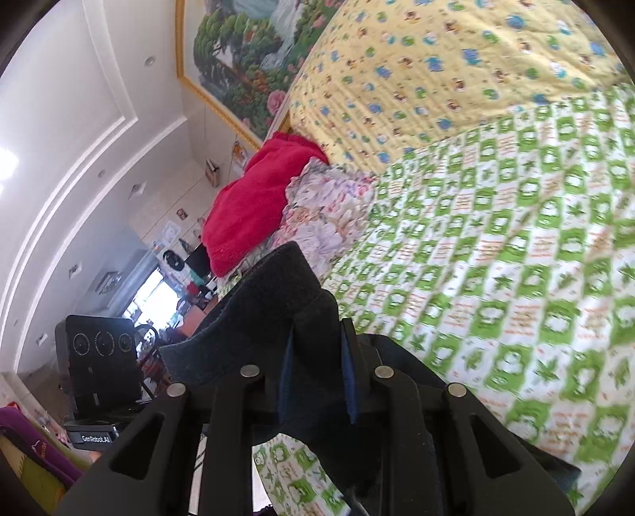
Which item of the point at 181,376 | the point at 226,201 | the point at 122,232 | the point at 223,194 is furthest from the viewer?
the point at 122,232

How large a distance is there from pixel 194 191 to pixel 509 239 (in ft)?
10.689

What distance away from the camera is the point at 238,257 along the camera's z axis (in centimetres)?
68.8

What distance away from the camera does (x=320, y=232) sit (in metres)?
0.645

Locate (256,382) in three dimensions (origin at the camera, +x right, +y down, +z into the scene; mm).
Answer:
(-21, 43, 77)

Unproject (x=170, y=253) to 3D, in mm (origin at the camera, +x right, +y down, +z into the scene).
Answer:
(-1819, -112, 2687)

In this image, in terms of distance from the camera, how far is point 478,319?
215 millimetres

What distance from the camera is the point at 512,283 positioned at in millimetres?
203

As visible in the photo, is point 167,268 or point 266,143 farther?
point 167,268

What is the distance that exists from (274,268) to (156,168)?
2.872m

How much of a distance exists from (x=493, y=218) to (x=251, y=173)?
0.709 meters

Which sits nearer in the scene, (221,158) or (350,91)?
(350,91)

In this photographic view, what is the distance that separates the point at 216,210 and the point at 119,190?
6.537ft

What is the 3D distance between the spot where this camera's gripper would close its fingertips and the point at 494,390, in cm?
17.7

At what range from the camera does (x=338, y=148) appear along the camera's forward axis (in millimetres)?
664

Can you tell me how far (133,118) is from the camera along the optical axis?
1291 mm

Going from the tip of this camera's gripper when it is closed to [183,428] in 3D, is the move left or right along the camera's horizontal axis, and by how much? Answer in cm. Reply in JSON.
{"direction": "left", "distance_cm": 4.3}

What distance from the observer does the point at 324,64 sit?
0.482m

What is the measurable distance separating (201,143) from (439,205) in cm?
254.4

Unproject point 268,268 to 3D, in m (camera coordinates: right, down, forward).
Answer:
(-0.024, 0.003, 0.123)

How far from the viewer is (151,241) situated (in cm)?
259.5

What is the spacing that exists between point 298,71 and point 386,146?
1.967 ft

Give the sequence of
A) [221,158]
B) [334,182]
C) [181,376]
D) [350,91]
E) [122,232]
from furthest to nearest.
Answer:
[122,232] → [221,158] → [334,182] → [350,91] → [181,376]

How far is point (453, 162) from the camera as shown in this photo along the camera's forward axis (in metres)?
0.390

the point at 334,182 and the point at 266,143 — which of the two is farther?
the point at 266,143

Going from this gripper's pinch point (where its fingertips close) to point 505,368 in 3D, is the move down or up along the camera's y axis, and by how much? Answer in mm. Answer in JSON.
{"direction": "down", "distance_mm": 60}

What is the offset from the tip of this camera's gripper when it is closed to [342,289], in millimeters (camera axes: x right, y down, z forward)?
(53, 21, 369)
